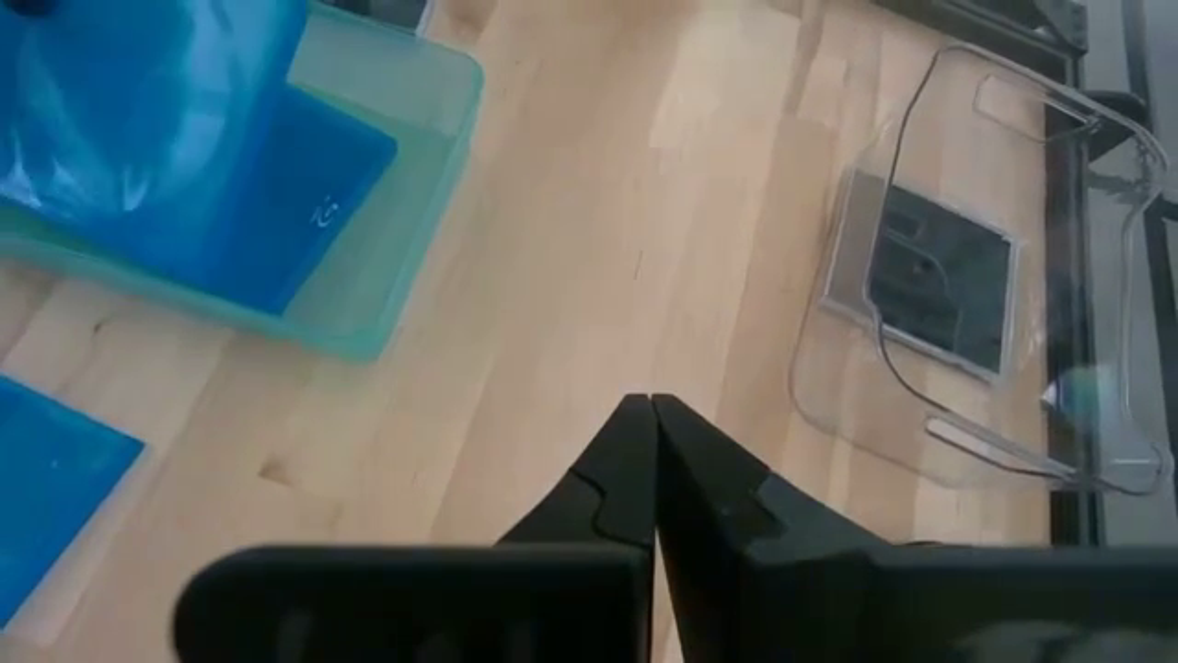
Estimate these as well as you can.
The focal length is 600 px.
Query: How far away from the viewer does the dark case sit? A rough figure will do. Say it as you would aloud.
Result: forty-four centimetres
Query: Tell me the width of the bin in the real world. A rough figure will do. Say it as you would aloud.
Result: twenty-four centimetres
Query: Depth check: which is nearer the camera, the tray or the bin?
Result: the tray
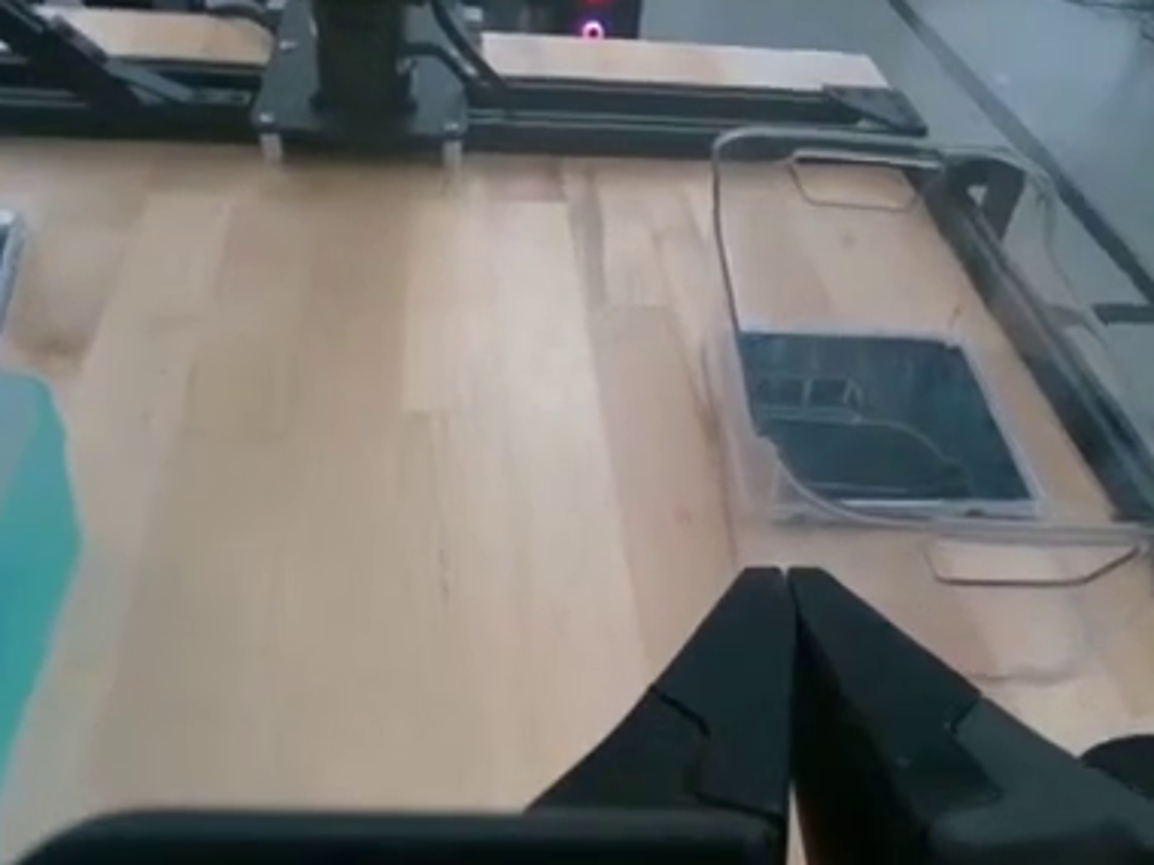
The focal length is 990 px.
Query: How far away from the viewer does the dark case sit? A rough figure will do. Say it as you would aloud.
Result: fifty centimetres
Query: Tell me the width of the dark case in the real world. A rough figure will do. Say it as you would aloud.
Result: thirteen centimetres
